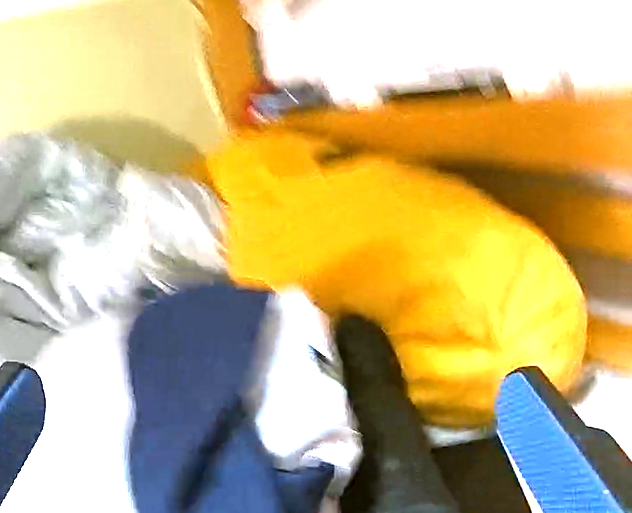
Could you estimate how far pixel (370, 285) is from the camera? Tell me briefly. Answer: Looks like 40.5 centimetres.
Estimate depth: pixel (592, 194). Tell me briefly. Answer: Somewhere near 48.9 centimetres.
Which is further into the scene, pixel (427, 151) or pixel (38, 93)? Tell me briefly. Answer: That's pixel (38, 93).
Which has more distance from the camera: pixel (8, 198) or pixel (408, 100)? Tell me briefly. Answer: Pixel (8, 198), by depth.
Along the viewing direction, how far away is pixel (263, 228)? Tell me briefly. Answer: Approximately 62.1 centimetres.
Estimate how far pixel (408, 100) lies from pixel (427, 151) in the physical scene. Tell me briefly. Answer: Just about 7.5 centimetres.
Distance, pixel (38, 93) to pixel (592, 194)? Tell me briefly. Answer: roughly 97.2 centimetres
